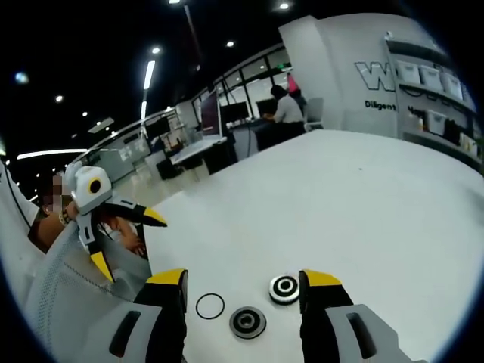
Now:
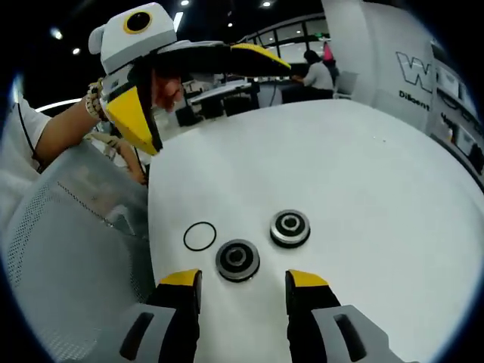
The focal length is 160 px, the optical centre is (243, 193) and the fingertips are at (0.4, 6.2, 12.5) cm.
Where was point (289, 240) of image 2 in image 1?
[286, 299]
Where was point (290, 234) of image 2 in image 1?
[286, 294]
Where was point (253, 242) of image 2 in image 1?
[258, 307]
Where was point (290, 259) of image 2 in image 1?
[290, 313]
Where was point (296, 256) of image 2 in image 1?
[293, 311]
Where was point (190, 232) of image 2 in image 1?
[200, 303]
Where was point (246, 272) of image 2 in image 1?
[256, 331]
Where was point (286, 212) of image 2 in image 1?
[281, 276]
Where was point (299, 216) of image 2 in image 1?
[292, 278]
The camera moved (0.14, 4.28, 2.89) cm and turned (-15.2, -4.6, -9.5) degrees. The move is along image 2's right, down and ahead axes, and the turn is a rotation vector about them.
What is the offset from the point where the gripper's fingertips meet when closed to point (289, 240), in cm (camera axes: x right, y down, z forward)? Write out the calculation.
Same point in image 1: (286, 299)
Lens distortion: too large to triangulate
Estimated depth ≈ 14.6 cm
Right of the camera ≈ 4.4 cm
Down from the camera ≈ 4.6 cm
From the fingertips = (right, down, depth) - fingertips = (4.4, 4.6, 14.6) - (0.4, 6.2, 12.5) = (4.0, -1.6, 2.1) cm
Between the fingers? no
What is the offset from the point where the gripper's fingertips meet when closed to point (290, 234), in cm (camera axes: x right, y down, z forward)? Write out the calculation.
Same point in image 1: (286, 294)
Lens distortion: too large to triangulate
Estimated depth ≈ 15.0 cm
Right of the camera ≈ 4.6 cm
Down from the camera ≈ 4.0 cm
From the fingertips = (right, down, depth) - fingertips = (4.6, 4.0, 15.0) - (0.4, 6.2, 12.5) = (4.2, -2.2, 2.5) cm
Between the fingers? no
